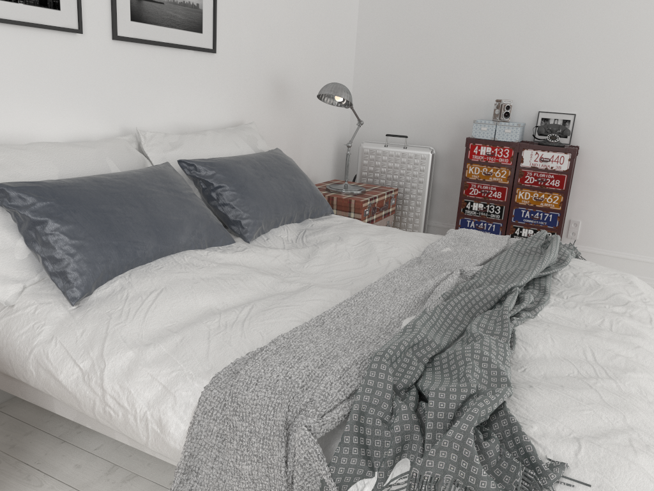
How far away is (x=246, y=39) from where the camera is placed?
3344 millimetres

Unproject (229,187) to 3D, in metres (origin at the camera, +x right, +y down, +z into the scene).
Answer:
(-0.43, -0.26, 2.51)

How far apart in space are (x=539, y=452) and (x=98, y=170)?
1773 millimetres

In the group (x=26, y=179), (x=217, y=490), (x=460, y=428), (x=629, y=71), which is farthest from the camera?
(x=629, y=71)

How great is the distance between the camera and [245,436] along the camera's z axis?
50.1 inches

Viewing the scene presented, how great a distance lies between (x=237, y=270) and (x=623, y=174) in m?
3.15

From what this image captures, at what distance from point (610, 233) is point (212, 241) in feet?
10.3

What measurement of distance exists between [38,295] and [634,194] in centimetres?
383

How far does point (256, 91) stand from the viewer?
3.53 metres

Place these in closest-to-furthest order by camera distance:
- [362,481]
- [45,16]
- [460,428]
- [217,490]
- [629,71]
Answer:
[460,428] → [362,481] → [217,490] → [45,16] → [629,71]

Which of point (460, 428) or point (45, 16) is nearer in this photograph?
point (460, 428)

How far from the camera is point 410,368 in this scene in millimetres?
1360

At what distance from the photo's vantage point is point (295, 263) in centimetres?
231

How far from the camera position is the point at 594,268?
8.21ft

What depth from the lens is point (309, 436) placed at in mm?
1170

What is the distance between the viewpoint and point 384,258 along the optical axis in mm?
2372

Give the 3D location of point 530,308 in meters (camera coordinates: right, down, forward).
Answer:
(0.70, 0.22, 1.96)

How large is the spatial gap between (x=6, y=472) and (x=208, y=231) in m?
1.03

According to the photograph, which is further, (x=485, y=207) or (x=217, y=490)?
(x=485, y=207)

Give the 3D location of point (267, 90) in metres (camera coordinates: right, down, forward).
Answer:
(-0.38, -0.99, 3.64)

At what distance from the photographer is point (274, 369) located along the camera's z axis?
135cm

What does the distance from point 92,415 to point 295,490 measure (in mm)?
639

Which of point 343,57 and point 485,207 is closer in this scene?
point 485,207
